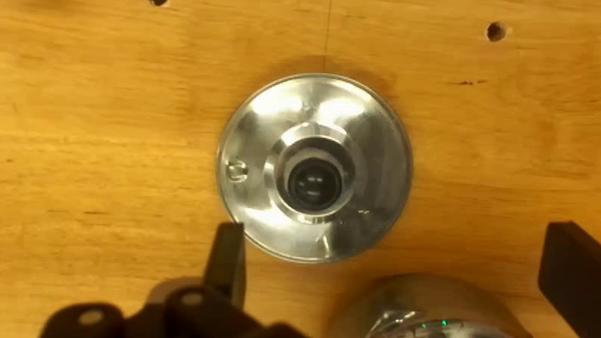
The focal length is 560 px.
- distance camera to the lidless teapot at 436,320: 240 mm
- the knob at 314,186 depth estimate: 254 mm
- depth of the point at 255,6: 262 mm
